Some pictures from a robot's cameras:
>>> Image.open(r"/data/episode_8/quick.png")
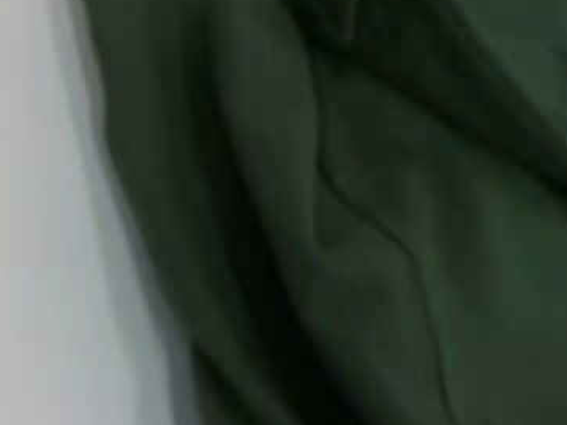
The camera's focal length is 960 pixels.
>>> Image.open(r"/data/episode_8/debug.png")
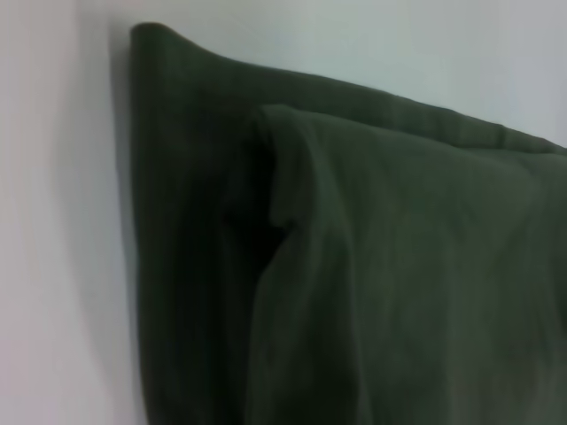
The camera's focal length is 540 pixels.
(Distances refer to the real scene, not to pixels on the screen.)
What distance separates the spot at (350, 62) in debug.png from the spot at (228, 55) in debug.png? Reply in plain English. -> Somewhere around 7.1 cm.
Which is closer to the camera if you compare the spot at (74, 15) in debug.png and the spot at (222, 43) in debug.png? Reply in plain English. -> It looks like the spot at (74, 15) in debug.png is nearer.
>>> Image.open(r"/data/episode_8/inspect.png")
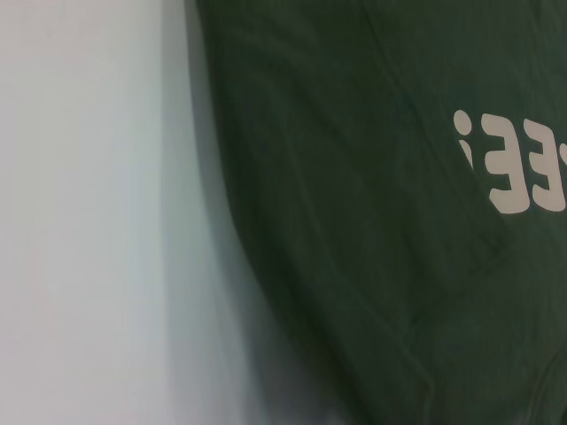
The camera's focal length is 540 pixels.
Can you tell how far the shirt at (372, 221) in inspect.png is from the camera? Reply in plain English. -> Looks like 22.4 cm.
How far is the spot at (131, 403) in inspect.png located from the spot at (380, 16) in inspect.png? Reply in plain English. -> About 20.0 cm.
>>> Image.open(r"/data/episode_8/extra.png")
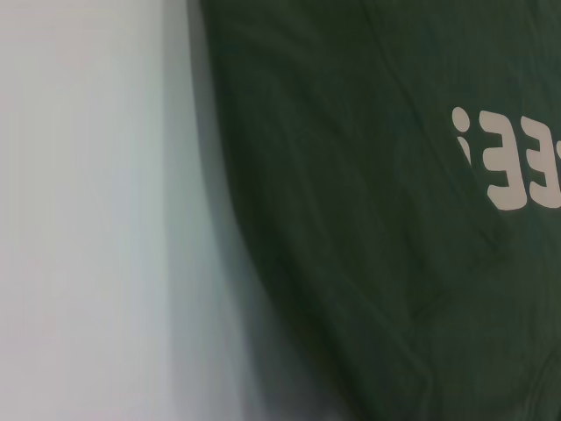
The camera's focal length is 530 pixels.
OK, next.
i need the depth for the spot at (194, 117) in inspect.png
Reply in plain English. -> That's 19.1 cm.
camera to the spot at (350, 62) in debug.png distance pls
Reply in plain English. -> Somewhere near 23.4 cm.
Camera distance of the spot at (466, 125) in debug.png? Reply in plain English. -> 30.2 cm from the camera.
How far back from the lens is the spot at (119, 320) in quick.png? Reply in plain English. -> Estimated at 20.9 cm.
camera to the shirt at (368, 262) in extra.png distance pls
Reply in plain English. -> Maybe 21.4 cm.
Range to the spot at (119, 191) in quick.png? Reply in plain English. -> About 22.6 cm.
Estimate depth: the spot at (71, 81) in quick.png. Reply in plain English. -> The depth is 23.3 cm.
